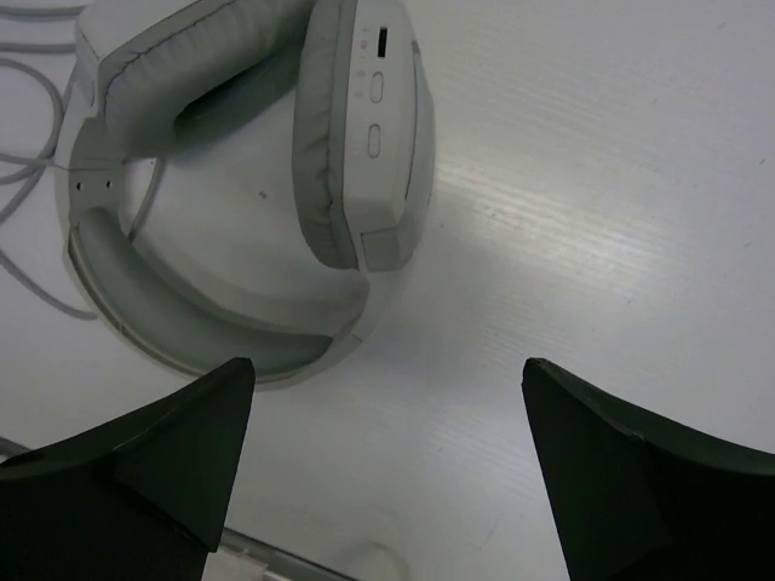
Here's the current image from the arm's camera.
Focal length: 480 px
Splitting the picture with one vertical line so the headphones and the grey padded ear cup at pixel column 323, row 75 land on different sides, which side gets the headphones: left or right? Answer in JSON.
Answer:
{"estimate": "left"}
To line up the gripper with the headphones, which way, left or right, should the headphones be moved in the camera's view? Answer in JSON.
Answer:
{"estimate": "right"}
